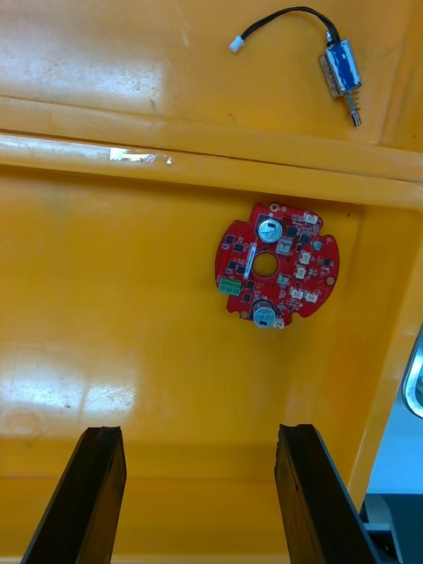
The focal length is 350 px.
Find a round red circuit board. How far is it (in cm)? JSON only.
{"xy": [307, 269], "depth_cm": 25.5}
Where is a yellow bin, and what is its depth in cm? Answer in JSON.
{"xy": [106, 283], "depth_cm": 26.0}
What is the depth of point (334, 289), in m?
0.278
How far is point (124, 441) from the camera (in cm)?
30.4
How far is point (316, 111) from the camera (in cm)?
23.6
